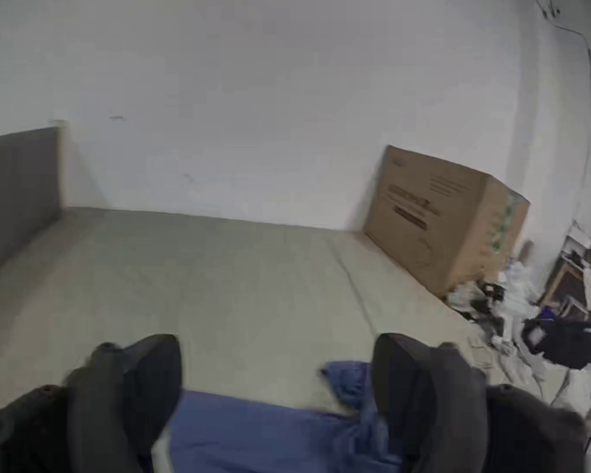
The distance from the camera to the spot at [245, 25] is 73.5cm.
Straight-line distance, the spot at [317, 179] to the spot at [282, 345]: 81.7cm.
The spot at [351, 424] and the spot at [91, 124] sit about 124.6cm from each other.
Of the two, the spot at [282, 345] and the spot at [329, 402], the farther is the spot at [282, 345].
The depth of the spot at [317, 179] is 113.0cm.
